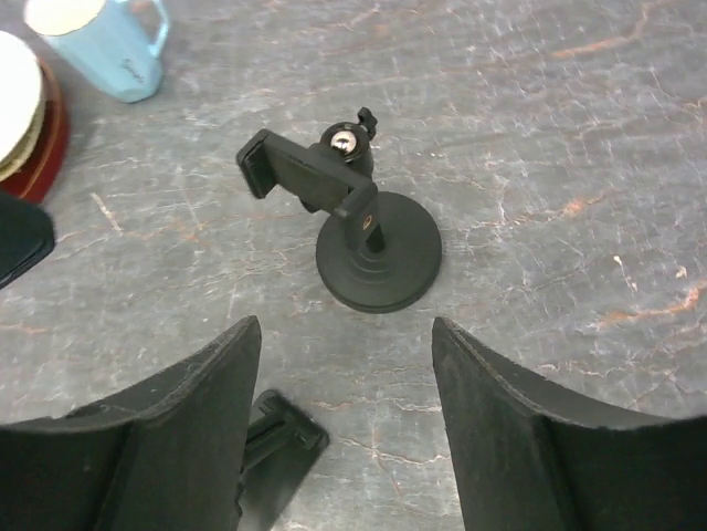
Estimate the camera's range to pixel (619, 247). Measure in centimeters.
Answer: 36.1cm.
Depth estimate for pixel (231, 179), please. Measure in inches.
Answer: 17.4in.
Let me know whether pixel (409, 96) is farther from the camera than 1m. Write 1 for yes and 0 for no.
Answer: 0
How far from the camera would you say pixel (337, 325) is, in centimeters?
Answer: 37.7cm.
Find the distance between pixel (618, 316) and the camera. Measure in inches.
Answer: 13.5in.
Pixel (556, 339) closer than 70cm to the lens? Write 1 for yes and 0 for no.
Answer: 1
